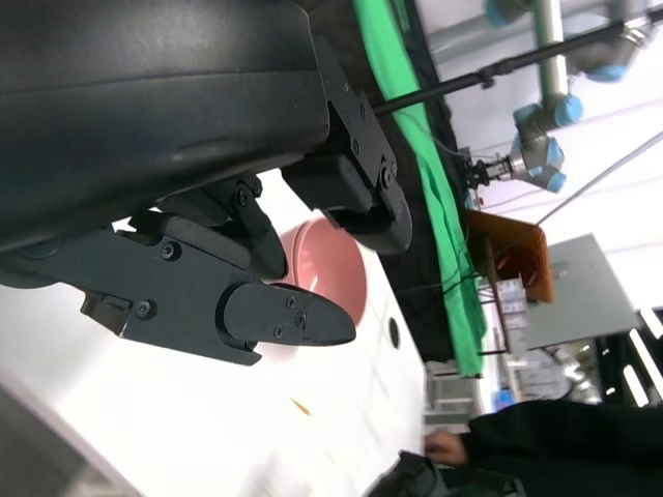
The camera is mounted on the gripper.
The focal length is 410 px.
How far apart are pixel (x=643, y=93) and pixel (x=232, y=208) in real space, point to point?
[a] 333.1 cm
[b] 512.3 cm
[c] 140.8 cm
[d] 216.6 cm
d
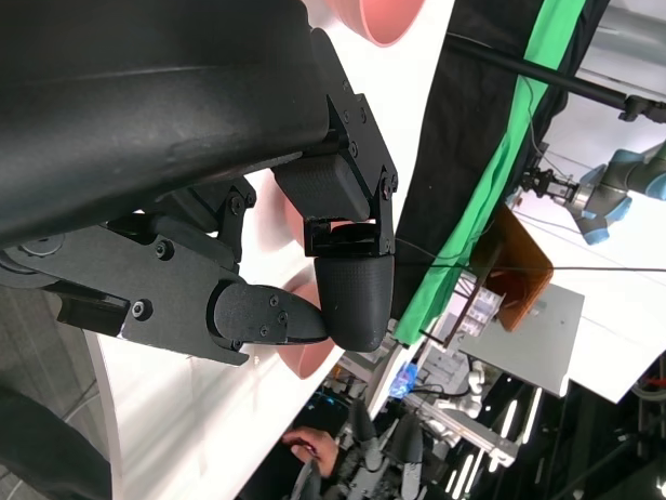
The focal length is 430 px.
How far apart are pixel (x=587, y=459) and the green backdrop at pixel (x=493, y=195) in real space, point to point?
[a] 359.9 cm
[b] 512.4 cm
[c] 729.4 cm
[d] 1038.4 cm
b
